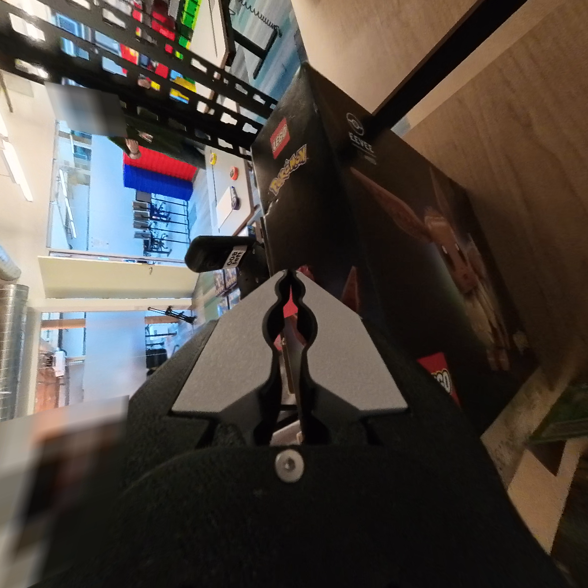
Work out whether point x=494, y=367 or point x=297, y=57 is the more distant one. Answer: Point x=297, y=57.
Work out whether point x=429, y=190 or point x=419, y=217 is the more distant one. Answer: Point x=429, y=190.
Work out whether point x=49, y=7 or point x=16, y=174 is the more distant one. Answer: Point x=16, y=174.
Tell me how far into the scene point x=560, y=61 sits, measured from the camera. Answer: Approx. 258 mm.
